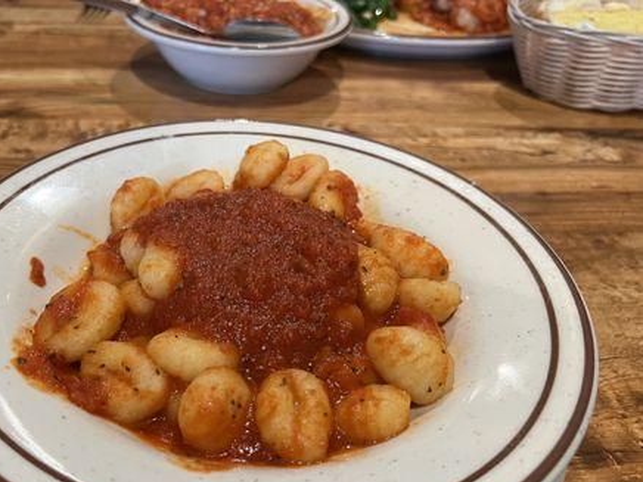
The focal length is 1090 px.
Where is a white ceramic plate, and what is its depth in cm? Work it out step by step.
Location: (425, 44)
Edge pixels: (342, 43), (511, 47)
Apparent size = sqrt((511 - 342)^2 + (47 - 43)^2) = 169 px
Real size ≈ 12.2 cm
Depth = focal length * real size / apparent size = 1090 * 12.2 / 169 = 78.7 cm
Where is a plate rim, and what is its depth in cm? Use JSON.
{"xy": [537, 475], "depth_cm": 37.6}
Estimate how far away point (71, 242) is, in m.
0.500
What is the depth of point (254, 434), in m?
0.425
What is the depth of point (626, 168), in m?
0.674
